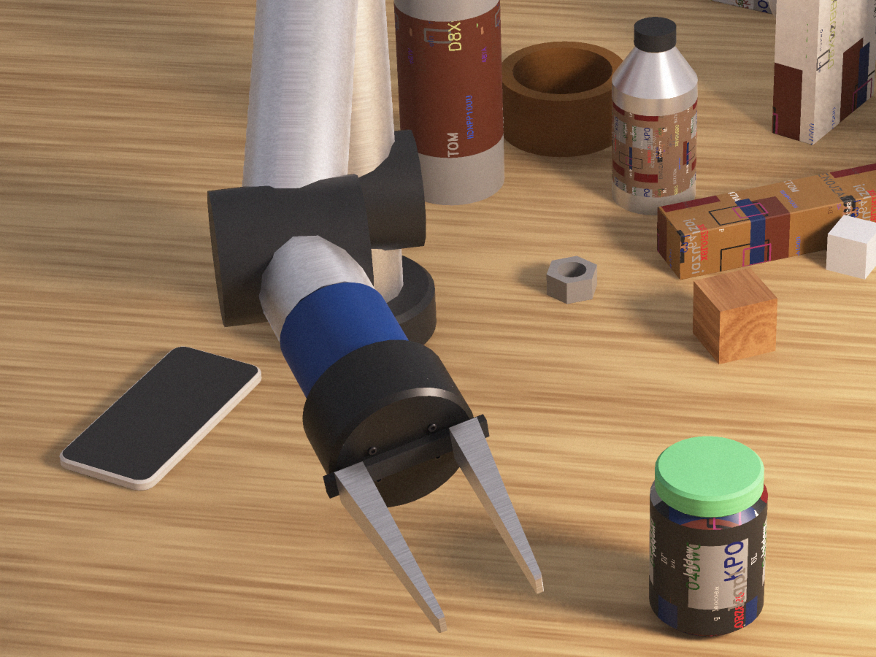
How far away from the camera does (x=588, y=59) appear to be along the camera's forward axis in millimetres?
2067

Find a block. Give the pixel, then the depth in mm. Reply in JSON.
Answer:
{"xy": [852, 247], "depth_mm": 1854}

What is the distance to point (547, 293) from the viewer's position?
73.21 inches

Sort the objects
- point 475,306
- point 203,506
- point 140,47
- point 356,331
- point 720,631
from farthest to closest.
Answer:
point 140,47, point 475,306, point 203,506, point 720,631, point 356,331

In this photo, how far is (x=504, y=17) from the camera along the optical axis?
7.290 ft

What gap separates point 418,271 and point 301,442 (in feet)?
0.56

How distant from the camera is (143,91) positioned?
2136 mm

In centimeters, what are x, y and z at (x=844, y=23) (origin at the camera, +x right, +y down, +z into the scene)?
(30.4, -22.8, 200.3)

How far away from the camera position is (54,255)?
1.93 m

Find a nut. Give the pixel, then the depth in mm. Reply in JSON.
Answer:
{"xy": [571, 279], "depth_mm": 1844}

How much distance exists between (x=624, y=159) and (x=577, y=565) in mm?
422

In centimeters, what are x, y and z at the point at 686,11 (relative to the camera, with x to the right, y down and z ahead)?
(20.6, -26.3, 222.0)

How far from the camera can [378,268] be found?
5.828 ft

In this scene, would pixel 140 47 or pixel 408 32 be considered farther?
pixel 140 47

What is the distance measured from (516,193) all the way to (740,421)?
331 mm

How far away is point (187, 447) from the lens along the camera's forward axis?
1.71 meters

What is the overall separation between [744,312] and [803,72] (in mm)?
301

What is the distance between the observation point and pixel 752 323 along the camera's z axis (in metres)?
1.77

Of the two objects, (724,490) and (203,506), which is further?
(203,506)
